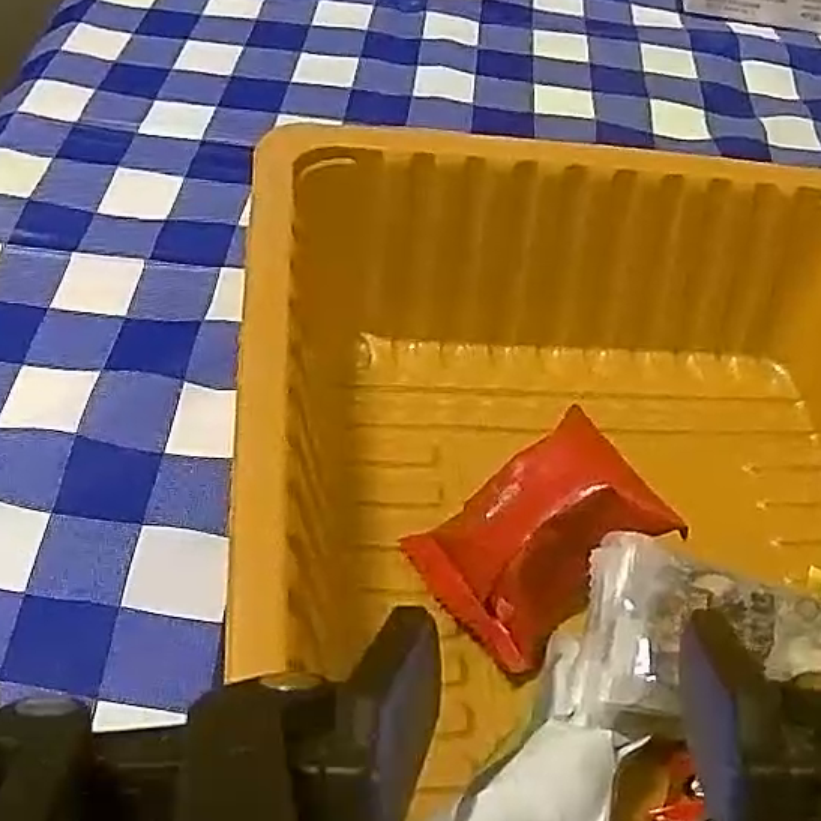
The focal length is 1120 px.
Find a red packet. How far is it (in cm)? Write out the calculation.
Location: (508, 565)
Opposite edges: (454, 616), (625, 461)
Apparent size = sqrt((625 - 454)^2 + (616 - 461)^2) = 231 px
Real size: about 6.0 cm
Depth = focal length * real size / apparent size = 1120 * 6.0 / 231 = 29.1 cm
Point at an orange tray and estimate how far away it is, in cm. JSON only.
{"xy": [766, 335], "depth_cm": 39.1}
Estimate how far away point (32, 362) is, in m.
0.326
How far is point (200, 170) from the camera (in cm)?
41.6
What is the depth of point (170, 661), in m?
0.262
